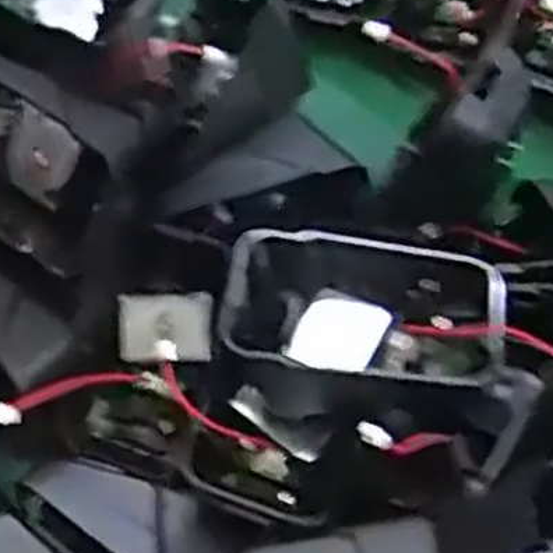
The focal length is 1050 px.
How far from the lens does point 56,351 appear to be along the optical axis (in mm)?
301

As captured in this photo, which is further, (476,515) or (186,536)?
(186,536)

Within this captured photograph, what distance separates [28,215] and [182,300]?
5.0cm

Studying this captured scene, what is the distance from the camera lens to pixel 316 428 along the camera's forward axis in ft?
0.968

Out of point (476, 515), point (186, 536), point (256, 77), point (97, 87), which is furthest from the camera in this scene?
point (256, 77)

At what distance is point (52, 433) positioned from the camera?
0.301 meters

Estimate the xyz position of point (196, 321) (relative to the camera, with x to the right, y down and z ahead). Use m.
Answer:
(-0.023, 0.013, 0.304)

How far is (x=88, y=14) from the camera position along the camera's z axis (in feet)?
1.047

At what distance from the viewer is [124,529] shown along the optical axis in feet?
0.907

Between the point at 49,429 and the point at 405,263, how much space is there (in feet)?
0.370

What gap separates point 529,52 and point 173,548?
9.12 inches

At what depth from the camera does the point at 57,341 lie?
30.2 centimetres

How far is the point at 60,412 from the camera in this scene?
11.90 inches

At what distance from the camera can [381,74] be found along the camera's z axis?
1.338 feet

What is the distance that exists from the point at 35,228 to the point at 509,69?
144 mm

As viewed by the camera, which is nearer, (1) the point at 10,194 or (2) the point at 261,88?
(1) the point at 10,194

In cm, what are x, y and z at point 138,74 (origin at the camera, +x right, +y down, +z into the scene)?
(-4.1, -6.0, 31.3)

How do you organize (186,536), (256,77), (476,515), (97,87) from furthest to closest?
(256,77), (97,87), (186,536), (476,515)

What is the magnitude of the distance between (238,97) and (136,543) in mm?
147

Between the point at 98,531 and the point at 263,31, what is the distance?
0.166 m

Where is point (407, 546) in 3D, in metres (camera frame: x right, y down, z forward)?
(0.032, 0.066, 0.256)

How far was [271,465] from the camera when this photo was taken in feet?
0.949

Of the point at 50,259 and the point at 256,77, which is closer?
the point at 50,259
